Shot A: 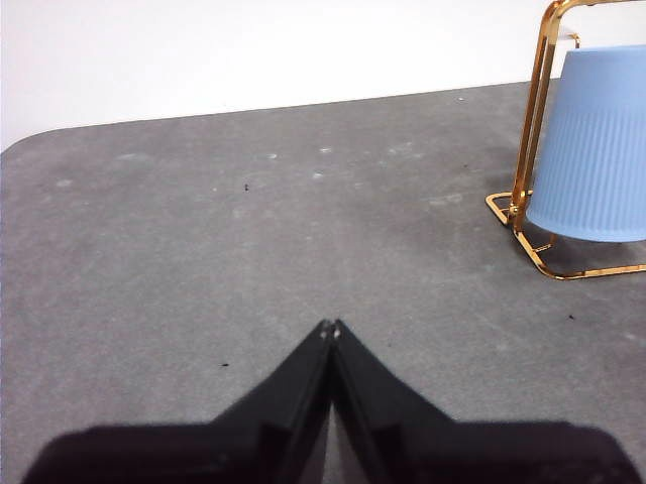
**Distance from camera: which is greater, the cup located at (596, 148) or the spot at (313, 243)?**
the spot at (313, 243)

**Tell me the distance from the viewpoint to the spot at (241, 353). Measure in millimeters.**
approximately 284 millimeters

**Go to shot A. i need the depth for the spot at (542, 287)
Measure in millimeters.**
approximately 316 millimeters

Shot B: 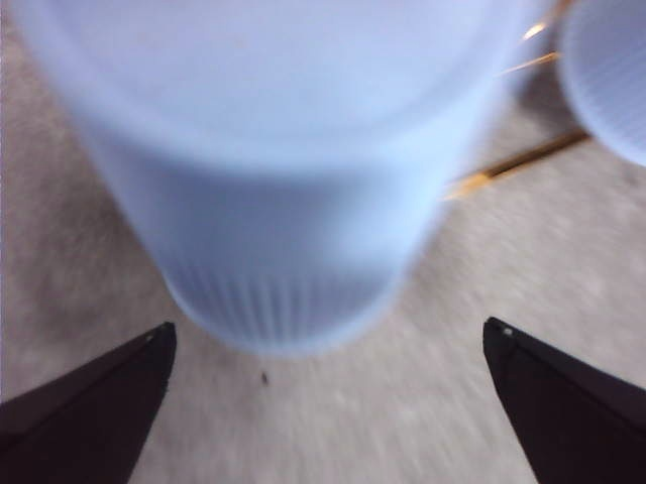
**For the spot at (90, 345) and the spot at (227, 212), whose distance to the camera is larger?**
the spot at (90, 345)

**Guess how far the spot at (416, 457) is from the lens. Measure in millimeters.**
approximately 196 millimeters

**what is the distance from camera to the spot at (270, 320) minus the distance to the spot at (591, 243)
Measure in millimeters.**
approximately -73 millimeters

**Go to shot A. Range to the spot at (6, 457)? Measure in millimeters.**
approximately 235 millimeters

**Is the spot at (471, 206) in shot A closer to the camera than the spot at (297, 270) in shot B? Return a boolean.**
false

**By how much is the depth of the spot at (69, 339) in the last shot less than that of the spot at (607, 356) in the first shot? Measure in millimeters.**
80 millimeters

